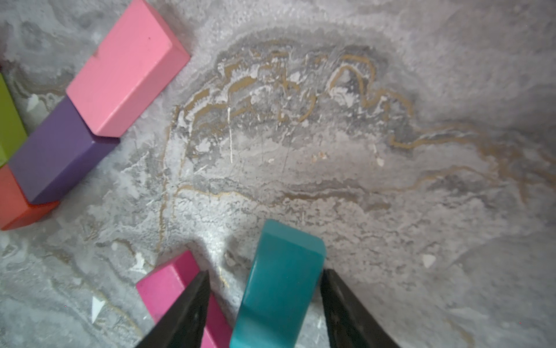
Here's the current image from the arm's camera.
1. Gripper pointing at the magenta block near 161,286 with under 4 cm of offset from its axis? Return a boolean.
false
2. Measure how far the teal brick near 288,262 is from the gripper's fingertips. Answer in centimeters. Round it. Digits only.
2
